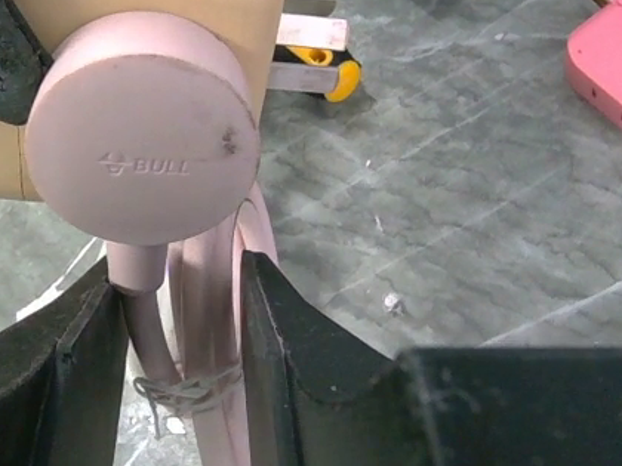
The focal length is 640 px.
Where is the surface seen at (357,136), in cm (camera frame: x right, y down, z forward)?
(1.7, -3.8, 25.8)

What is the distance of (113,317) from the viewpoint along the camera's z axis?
4.73 inches

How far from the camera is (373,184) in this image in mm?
252

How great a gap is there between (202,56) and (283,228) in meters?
0.170

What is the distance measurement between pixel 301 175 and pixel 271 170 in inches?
0.51

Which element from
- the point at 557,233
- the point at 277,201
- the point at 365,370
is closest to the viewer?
the point at 365,370

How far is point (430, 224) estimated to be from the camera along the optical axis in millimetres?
243

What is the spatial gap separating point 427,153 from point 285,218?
0.059 metres

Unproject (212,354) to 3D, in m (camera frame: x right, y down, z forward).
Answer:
(-0.021, 0.025, 0.135)

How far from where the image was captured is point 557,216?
0.234m

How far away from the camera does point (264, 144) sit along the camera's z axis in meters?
0.267

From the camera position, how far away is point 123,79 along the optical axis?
8.4cm

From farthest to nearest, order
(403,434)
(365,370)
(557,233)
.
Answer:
(557,233), (365,370), (403,434)

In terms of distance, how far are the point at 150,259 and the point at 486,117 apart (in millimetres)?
170

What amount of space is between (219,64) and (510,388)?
0.218ft

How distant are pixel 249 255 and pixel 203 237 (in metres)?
0.015

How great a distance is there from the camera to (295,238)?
10.01 inches

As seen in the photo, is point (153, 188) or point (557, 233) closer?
point (153, 188)

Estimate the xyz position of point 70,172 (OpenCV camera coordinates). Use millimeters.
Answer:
(-36, -9, 92)

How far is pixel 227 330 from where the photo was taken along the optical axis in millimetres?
136

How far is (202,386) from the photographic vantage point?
5.37 inches

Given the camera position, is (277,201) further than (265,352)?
Yes

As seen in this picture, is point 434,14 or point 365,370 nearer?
point 365,370
